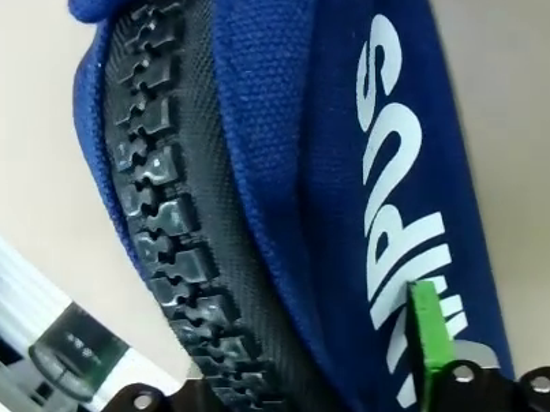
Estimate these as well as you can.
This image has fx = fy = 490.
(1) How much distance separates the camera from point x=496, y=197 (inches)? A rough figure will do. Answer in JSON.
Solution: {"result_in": 6}
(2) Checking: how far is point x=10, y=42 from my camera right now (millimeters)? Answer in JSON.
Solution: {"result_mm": 183}
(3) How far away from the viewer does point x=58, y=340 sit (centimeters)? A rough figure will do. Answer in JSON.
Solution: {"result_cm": 43}
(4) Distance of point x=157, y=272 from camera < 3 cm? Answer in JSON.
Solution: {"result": false}
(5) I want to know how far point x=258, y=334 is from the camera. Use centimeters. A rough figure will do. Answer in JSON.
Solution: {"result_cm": 7}
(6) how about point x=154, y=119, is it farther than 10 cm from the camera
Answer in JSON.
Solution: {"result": false}
